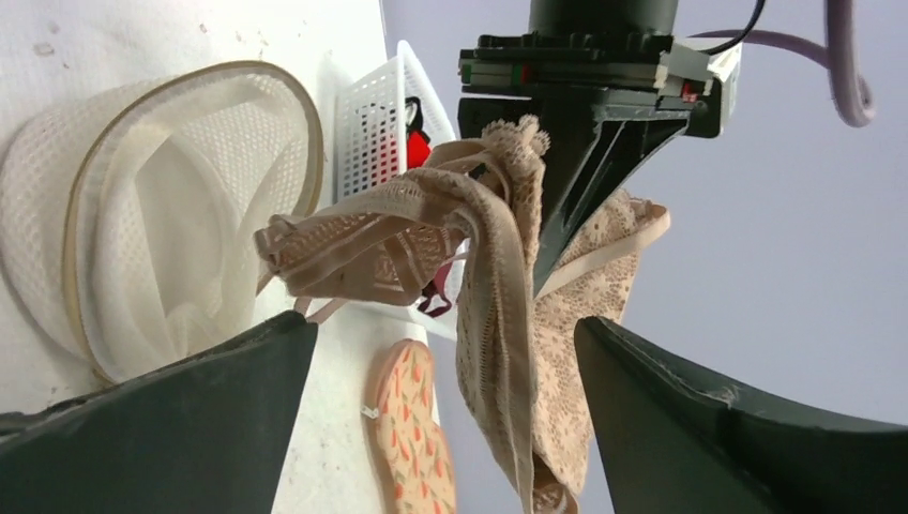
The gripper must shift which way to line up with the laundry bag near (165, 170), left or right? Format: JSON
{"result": "left"}
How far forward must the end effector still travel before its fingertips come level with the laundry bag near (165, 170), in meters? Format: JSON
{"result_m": 0.171}
